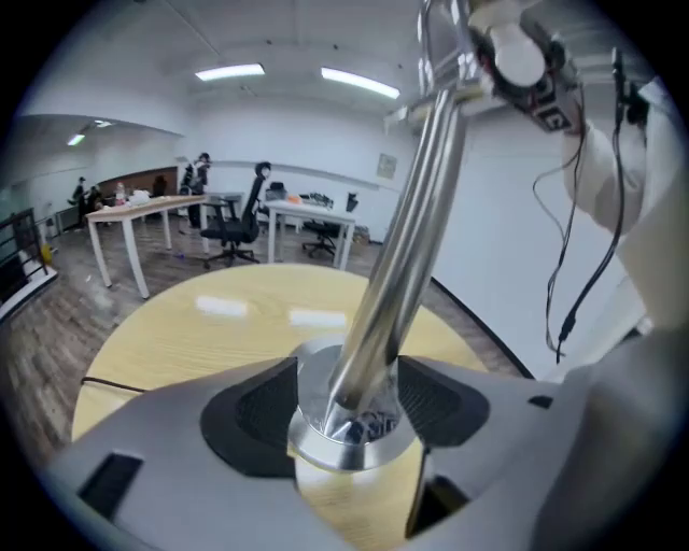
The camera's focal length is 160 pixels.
Which is the more distant of pixel column 242, row 329 and pixel column 380, row 205? Format: JSON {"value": "pixel column 380, row 205"}
Pixel column 453, row 297 closer than pixel column 439, row 329? Format: JSON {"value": false}
Could you estimate how far pixel column 286, row 226 is from the camera in feet? Format: JSON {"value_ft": 12.4}
closest to cam between pixel column 264, row 217 and pixel column 310, row 216? Format: JSON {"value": "pixel column 310, row 216"}
Estimate the real-world distance between pixel column 380, row 205 and pixel column 310, row 216. Answer in feet. Format: JSON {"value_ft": 10.3}
Find the real distance, not the image one, between pixel column 286, row 226 and pixel column 439, row 329. Answer in feet. Format: JSON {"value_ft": 13.4}
